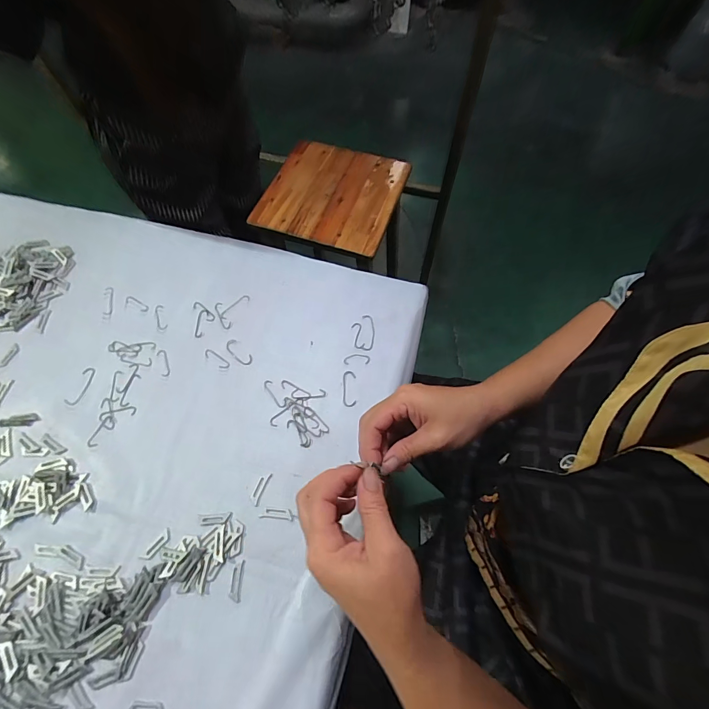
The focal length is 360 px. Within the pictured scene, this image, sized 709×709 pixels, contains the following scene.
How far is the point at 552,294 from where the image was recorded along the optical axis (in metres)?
1.649

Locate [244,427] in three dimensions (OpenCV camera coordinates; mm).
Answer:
(-129, 86, 424)

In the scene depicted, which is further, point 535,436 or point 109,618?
point 109,618

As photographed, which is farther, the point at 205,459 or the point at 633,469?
the point at 205,459

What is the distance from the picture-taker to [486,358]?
1.311m

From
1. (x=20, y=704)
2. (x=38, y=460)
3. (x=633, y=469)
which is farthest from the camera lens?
(x=38, y=460)

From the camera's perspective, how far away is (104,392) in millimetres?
447

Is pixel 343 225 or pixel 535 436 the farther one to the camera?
pixel 343 225

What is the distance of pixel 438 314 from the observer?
1.450 m

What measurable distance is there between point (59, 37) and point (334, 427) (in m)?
0.725

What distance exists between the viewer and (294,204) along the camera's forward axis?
805mm

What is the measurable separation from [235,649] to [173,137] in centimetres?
84.1

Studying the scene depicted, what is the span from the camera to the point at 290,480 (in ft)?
1.305

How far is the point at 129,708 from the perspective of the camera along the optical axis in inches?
12.40

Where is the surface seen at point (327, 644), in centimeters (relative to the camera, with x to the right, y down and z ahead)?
(-2.5, 27.0, 33.3)

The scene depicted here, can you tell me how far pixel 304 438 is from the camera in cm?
41.6

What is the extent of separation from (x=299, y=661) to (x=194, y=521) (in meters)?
0.167

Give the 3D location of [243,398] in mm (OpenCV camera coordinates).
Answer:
(-135, 54, 440)

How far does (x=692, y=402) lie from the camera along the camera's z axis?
183 millimetres

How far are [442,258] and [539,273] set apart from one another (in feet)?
1.613

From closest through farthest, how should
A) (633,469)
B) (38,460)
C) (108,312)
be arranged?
(633,469) < (38,460) < (108,312)

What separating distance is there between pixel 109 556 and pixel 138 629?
0.250 feet

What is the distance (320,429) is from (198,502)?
15.1cm
